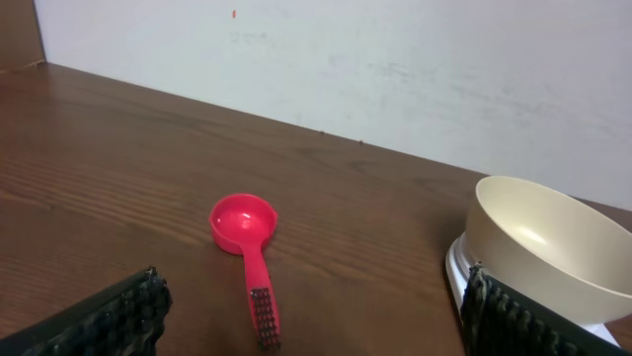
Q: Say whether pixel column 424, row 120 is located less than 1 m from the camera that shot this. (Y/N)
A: Y.
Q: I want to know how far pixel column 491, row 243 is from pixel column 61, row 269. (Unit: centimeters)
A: 36.6 cm.
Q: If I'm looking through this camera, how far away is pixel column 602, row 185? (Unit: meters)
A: 0.615 m.
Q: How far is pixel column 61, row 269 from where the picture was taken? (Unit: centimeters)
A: 26.0 cm.
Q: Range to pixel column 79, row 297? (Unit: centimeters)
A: 24.5 cm.
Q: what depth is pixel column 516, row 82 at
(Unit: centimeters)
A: 53.9 cm.
